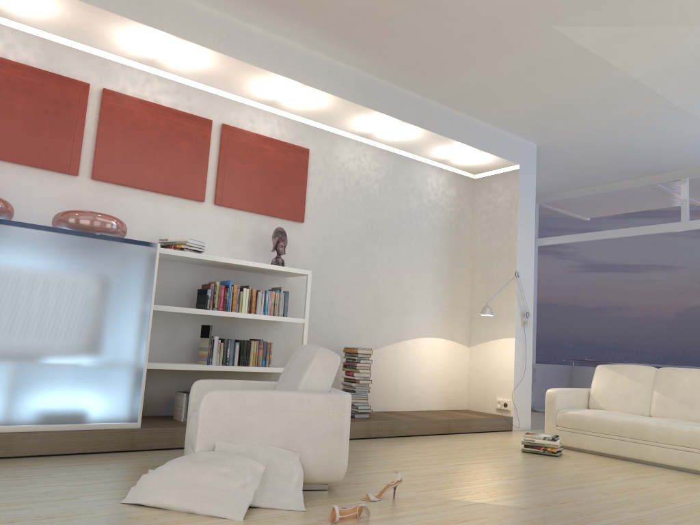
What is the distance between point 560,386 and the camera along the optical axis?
10414 mm

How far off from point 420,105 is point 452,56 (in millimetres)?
959

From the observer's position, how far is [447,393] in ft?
24.6

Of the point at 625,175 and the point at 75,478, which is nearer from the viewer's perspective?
the point at 75,478

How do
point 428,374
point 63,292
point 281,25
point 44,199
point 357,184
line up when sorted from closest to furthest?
point 63,292, point 44,199, point 281,25, point 357,184, point 428,374

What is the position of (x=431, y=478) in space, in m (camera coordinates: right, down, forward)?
(0.56, 1.48, 4.16)

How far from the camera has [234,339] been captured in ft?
17.5

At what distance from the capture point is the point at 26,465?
3.80m

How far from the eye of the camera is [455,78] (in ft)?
19.9

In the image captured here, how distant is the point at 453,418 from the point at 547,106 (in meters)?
3.54

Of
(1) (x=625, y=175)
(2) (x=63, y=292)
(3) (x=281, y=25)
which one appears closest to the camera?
(2) (x=63, y=292)

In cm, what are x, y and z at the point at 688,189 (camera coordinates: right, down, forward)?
(470, -102, 843)

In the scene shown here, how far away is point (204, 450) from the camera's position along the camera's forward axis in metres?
3.33

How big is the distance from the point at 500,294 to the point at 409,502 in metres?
4.42

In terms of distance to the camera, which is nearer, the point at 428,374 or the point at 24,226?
the point at 24,226

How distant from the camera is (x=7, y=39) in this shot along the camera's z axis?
4755 millimetres

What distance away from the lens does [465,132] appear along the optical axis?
274 inches

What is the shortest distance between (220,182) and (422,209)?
107 inches

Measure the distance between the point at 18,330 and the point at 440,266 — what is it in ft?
16.0

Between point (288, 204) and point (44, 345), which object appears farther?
point (288, 204)

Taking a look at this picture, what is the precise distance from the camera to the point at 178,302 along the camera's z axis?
5.46 metres

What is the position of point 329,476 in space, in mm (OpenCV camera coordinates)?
(-122, 1253, 3545)

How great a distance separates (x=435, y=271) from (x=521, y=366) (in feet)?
5.06
